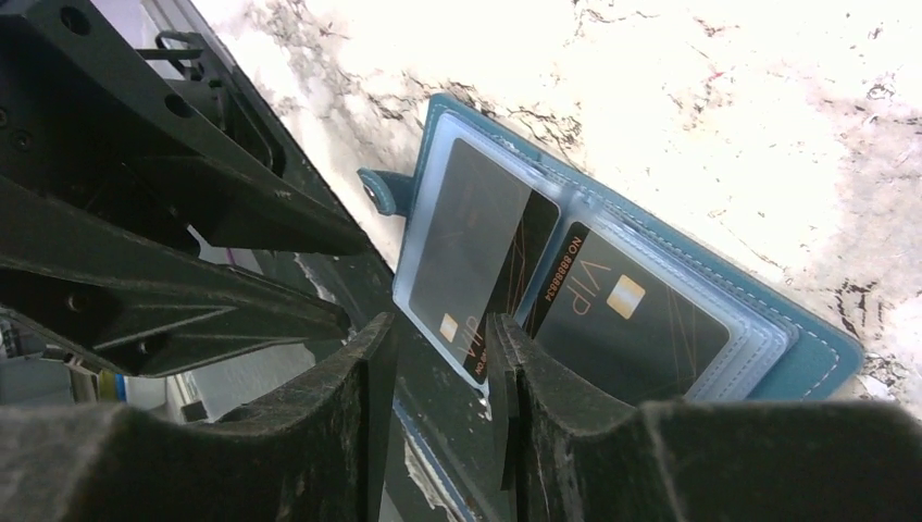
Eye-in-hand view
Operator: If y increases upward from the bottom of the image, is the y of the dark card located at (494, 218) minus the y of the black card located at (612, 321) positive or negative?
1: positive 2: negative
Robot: 1
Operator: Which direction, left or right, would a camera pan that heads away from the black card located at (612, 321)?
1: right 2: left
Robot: 2
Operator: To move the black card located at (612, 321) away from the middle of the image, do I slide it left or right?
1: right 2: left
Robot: 1
